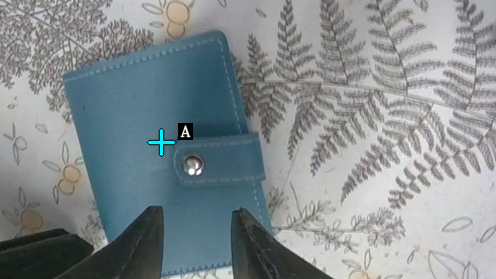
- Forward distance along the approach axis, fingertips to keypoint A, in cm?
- 4.9 cm.
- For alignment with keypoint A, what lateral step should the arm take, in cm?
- Left by 1.6 cm.
